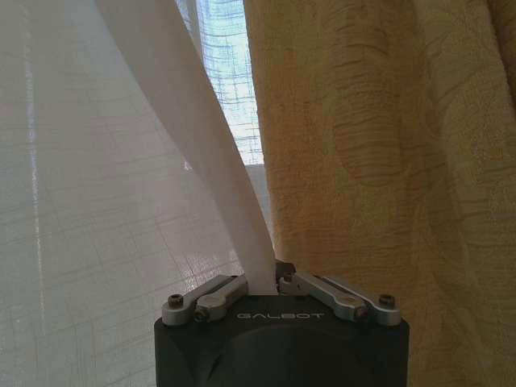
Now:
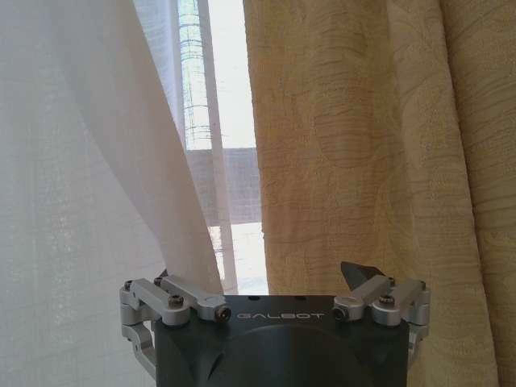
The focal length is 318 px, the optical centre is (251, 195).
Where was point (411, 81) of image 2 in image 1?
[453, 78]
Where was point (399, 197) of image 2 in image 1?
[441, 220]
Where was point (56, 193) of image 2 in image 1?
[40, 223]
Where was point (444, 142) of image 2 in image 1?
[505, 150]
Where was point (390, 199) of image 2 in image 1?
[430, 222]
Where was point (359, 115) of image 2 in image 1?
[386, 123]
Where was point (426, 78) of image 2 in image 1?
[474, 73]
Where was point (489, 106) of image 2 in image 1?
out of view
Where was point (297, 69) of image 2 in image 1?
[308, 73]
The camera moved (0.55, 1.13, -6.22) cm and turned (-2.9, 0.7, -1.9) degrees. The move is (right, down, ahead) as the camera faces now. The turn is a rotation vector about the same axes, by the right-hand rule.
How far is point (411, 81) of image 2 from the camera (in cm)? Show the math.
Match in image 1: (453, 78)
Lens distortion: small
Without the rotation = (453, 78) rotated by (2.9, -0.7, 1.9) degrees = (456, 67)
Parallax in x = 456 − 411 = 45 px
Pixels from centre = 456 − 251 = 205 px
Depth = (focal length × move right − pixels from centre × move ahead) / parallax = (318 × 0.55 − 205 × (-6.22)) / 45 = (174.9 − (-1275.1)) / 45 = 1450 / 45 = 32.2 cm
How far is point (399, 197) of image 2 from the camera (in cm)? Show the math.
Match in image 1: (441, 220)
Lens distortion: small
Without the rotation = (441, 220) rotated by (2.9, -0.7, 1.9) degrees = (435, 210)
Parallax in x = 435 − 399 = 36 px
Pixels from centre = 435 − 251 = 184 px
Depth = (focal length × move right − pixels from centre × move ahead) / parallax = (318 × 0.55 − 184 × (-6.22)) / 36 = (174.9 − (-1144.48)) / 36 = 1319.38 / 36 = 36.6 cm
